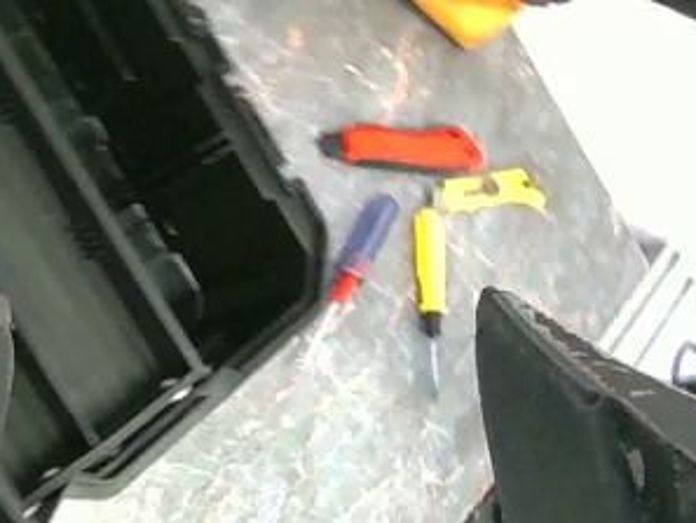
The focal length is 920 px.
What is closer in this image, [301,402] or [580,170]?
[301,402]

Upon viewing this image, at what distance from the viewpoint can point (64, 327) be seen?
383mm

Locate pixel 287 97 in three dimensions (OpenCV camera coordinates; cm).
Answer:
(-4.7, -12.3, 68.2)

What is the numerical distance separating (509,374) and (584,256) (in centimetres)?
77.6

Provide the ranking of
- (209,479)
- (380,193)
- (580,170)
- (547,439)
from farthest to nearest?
(580,170), (380,193), (209,479), (547,439)

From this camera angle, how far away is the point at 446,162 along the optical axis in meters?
0.755

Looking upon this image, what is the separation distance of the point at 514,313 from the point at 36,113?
292 millimetres

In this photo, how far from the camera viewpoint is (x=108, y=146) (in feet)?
1.834

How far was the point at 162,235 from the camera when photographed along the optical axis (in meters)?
0.568

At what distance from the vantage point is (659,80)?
880 millimetres

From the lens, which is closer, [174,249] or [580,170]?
[174,249]

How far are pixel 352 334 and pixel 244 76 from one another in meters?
0.202

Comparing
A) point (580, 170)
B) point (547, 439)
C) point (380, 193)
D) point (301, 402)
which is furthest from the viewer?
point (580, 170)

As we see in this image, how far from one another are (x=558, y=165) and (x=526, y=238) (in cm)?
10.3

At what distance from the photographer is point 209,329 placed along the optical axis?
541mm

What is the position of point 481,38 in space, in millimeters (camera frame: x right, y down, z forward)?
(118, -200, 827)

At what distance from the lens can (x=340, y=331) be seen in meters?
0.663

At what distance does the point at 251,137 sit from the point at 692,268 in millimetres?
637

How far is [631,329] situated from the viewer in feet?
2.951

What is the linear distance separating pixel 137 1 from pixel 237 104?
0.263ft

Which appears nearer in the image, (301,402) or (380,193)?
(301,402)

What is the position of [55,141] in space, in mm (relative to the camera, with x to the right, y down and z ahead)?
(-124, -50, 375)

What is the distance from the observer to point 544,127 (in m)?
0.889
